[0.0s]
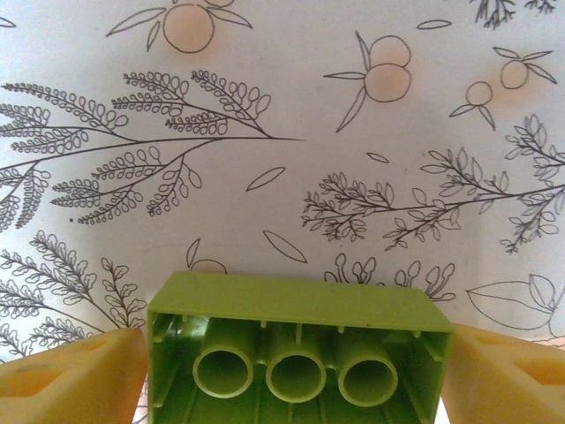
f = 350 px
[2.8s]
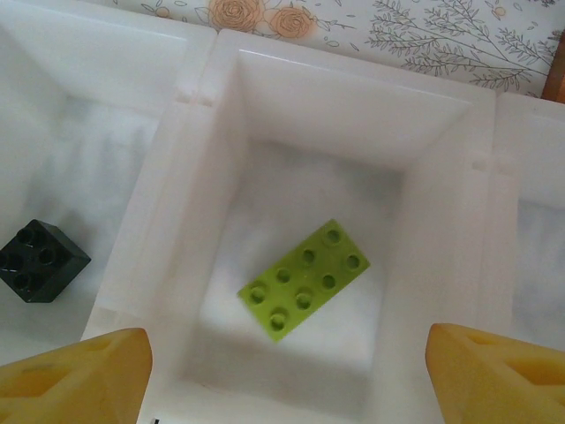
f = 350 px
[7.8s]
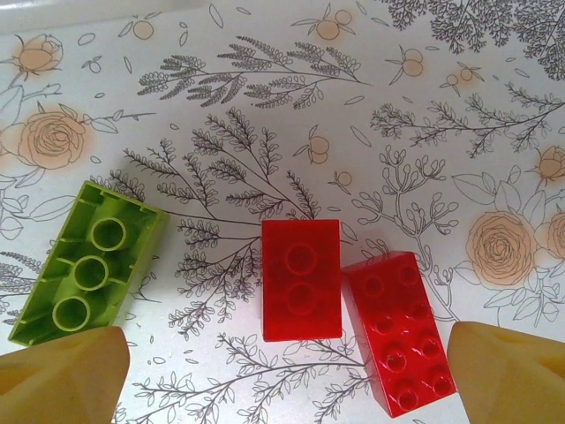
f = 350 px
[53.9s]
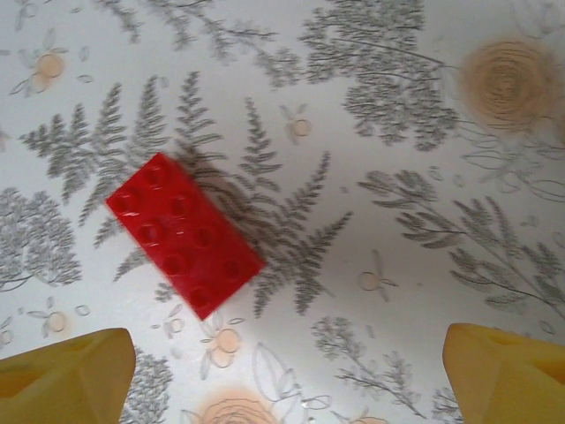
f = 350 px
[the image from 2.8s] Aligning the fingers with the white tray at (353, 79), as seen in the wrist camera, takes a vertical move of 6.0 cm up.
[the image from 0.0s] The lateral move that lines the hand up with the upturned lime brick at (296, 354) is 0.1 cm right.
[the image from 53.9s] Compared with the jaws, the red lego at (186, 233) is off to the left.
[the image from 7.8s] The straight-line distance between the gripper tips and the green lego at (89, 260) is 8.7 cm.
